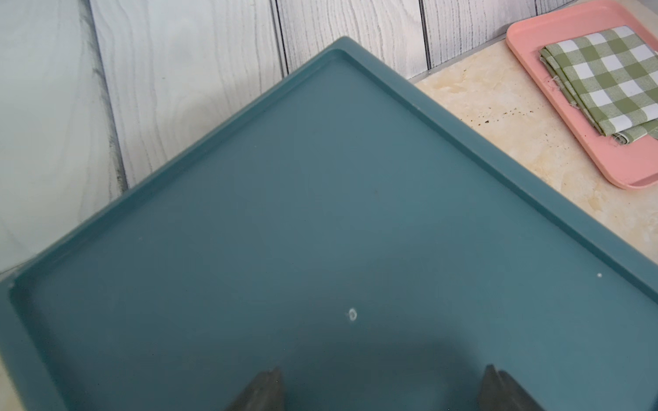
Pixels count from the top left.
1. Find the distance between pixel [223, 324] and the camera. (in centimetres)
11.4 cm.
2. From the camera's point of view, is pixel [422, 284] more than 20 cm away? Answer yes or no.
No.
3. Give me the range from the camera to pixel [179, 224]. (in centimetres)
It's roughly 13.6 cm from the lens.
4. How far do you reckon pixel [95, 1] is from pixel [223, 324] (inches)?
It's about 10.8 in.
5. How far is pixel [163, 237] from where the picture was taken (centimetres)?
It's roughly 13.4 cm from the lens.
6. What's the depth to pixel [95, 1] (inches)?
About 10.3 in.
